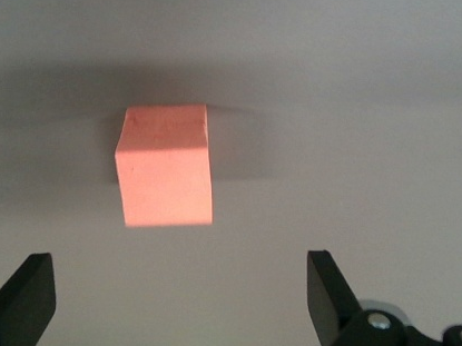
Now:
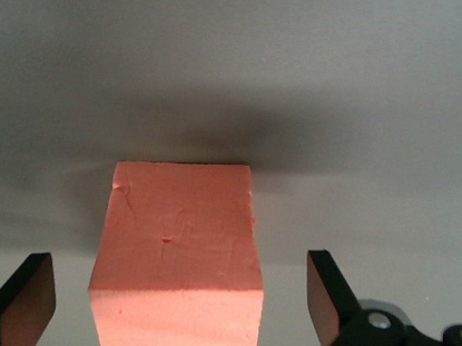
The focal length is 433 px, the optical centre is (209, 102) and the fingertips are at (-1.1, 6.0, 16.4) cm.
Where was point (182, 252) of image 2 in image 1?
[164, 139]
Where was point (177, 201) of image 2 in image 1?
[162, 120]
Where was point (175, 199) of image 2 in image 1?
[161, 119]
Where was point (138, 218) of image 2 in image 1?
[140, 128]
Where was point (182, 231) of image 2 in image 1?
[164, 132]
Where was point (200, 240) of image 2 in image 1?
[175, 134]
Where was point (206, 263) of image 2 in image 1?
[179, 138]
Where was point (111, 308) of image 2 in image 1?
[127, 166]
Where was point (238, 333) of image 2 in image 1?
[199, 184]
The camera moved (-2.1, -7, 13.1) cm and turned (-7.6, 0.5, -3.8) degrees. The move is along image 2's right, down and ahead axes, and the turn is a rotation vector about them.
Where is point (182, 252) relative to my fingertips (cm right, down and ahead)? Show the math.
Same point in image 1: (164, 139)
Lens distortion: small
With the camera's turn undone = (164, 139) rotated by (7.6, -0.5, 3.8) degrees = (160, 78)
Parallax in y = 78 − 252 = -174 px
Pixels from centre = 78 − 102 = -24 px
Depth = (focal length × move down − pixels from centre × move ahead) ÷ parallax = (433 × (-7) − (-24) × 13.1) ÷ (-174) = (-3031 − (-314.4)) ÷ (-174) = -2716.6 ÷ (-174) = 15.6 cm
Right of the camera = (x − centre x) × depth ÷ focal length = (182 − 209) × 15.6 ÷ 433 = -1.0 cm
Down from the camera = (y − centre y) × depth ÷ focal length = (252 − 102) × 15.6 ÷ 433 = 5.4 cm
Offset = (right, down, depth) − fingertips = (-1.0, 5.4, 15.6) − (-1.1, 6.0, 16.4) = (0.1, -0.6, -0.8) cm
Between the fingers? yes
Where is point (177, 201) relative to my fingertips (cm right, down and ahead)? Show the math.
Same point in image 1: (162, 120)
Lens distortion: small
With the camera's turn undone = (162, 120) rotated by (7.6, -0.5, 3.8) degrees = (159, 59)
Parallax in y = 59 − 201 = -142 px
Pixels from centre = 59 − 102 = -43 px
Depth = (focal length × move down − pixels from centre × move ahead) ÷ parallax = (433 × (-7) − (-43) × 13.1) ÷ (-142) = (-3031 − (-563.3)) ÷ (-142) = -2467.7 ÷ (-142) = 17.4 cm
Right of the camera = (x − centre x) × depth ÷ focal length = (177 − 209) × 17.4 ÷ 433 = -1.3 cm
Down from the camera = (y − centre y) × depth ÷ focal length = (201 − 102) × 17.4 ÷ 433 = 4.0 cm
Offset = (right, down, depth) − fingertips = (-1.3, 4.0, 17.4) − (-1.1, 6.0, 16.4) = (-0.2, -2.0, 1.0) cm
Between the fingers? no
